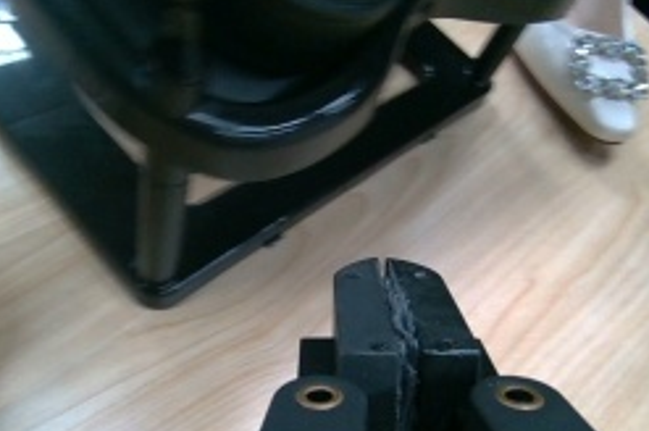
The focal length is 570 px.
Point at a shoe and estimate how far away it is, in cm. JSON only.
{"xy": [587, 67], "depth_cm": 35.9}
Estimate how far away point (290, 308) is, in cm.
25.8
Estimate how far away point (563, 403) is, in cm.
7.4
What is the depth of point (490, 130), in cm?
36.1
